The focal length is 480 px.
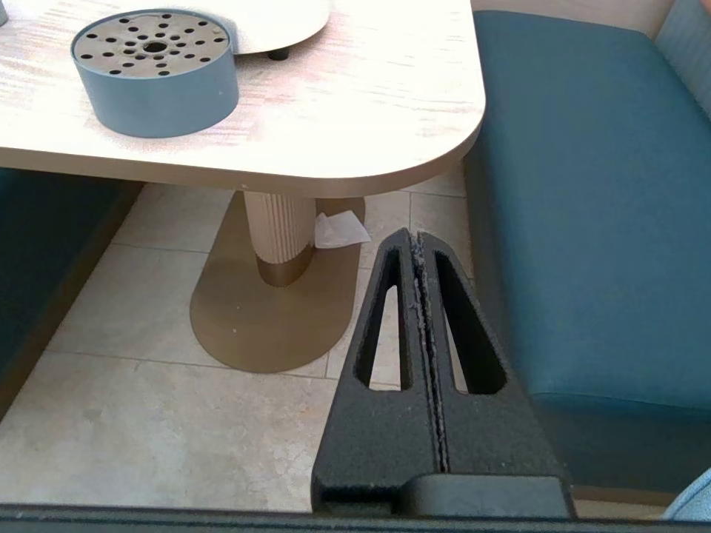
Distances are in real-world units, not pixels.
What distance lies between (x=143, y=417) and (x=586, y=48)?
1.317 metres

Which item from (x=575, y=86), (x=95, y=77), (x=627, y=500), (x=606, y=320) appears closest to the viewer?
(x=95, y=77)

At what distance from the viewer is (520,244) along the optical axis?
0.741 metres

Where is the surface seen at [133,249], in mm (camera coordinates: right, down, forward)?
(-563, -43, 1228)

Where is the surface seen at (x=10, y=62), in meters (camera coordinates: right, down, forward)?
(-0.317, -0.187, 0.446)

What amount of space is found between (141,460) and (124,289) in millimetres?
419

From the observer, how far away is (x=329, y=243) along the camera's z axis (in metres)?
1.241

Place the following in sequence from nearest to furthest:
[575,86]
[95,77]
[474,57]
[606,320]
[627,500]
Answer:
1. [95,77]
2. [474,57]
3. [606,320]
4. [627,500]
5. [575,86]

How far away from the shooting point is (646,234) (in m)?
0.743

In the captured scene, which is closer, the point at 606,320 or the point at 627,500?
the point at 606,320

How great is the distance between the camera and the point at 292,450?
3.036 feet

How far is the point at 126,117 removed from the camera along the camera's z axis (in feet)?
1.204

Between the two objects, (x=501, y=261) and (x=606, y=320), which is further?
(x=501, y=261)

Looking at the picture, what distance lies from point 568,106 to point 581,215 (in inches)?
13.36

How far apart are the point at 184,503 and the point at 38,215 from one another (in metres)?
0.607

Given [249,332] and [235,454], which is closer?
[235,454]

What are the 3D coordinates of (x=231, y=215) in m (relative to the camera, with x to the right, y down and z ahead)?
(-0.341, -0.141, 1.326)

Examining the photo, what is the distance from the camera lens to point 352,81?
449mm

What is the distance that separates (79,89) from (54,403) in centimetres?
77.9

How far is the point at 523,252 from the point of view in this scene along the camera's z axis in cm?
72.8

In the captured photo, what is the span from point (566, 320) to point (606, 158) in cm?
40.3

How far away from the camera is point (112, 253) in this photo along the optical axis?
121.7 centimetres

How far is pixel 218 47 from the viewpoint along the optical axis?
0.382 meters
